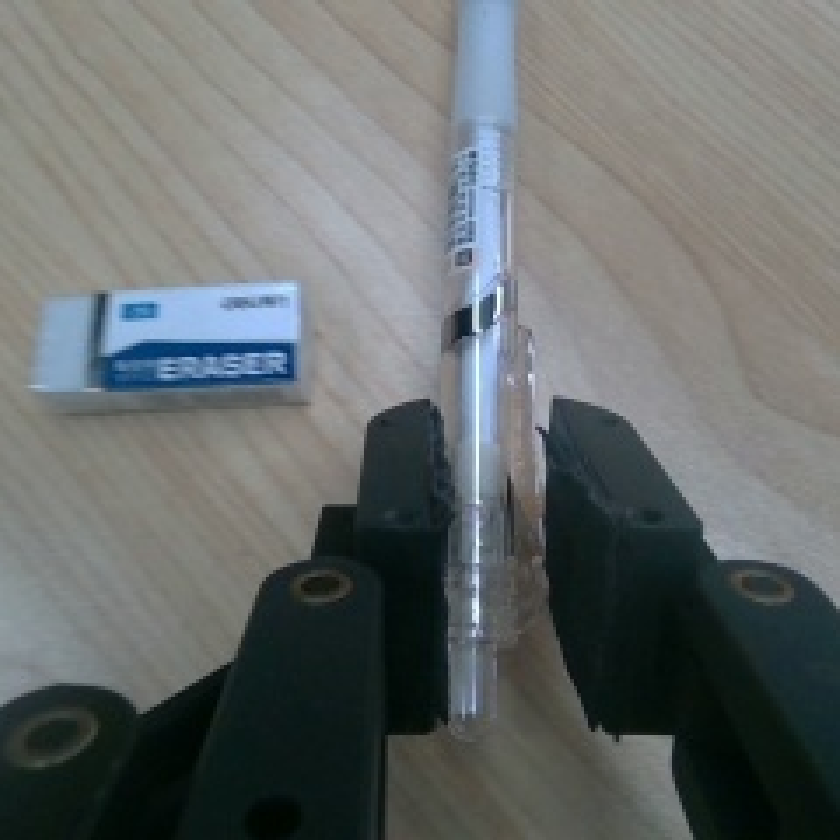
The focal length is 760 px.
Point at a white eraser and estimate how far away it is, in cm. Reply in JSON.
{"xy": [201, 344], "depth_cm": 12.0}
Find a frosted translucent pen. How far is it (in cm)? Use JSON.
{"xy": [481, 334], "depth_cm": 10.0}
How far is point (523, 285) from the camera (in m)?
0.133
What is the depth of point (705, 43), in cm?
14.9
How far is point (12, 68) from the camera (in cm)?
15.5
